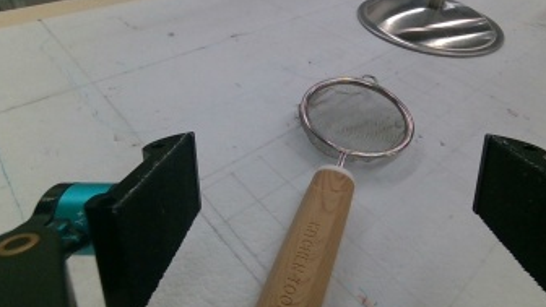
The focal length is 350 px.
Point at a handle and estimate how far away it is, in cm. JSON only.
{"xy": [291, 298], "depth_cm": 13.1}
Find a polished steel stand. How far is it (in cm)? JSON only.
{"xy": [428, 23], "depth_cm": 34.9}
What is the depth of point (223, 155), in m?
0.205
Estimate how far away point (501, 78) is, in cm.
29.5
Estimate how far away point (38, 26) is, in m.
0.309
